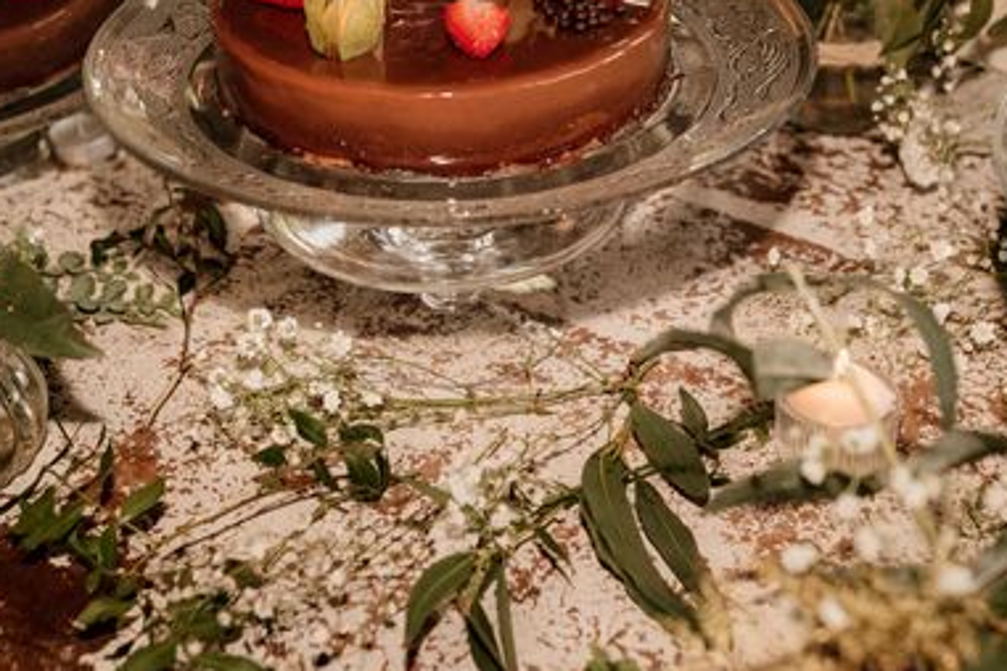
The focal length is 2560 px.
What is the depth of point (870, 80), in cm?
128.1
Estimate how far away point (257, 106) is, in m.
1.14
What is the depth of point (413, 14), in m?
1.15
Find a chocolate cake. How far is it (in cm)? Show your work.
Pixel: (434, 75)
Opposite edges: (223, 70), (667, 59)
Span in the image = sqrt((667 - 223)^2 + (70 - 59)^2) = 444 px
Physical span ≈ 19.4 cm
Depth = focal length * physical span / span in the image = 2560 * 19.4 / 444 = 111.9 cm
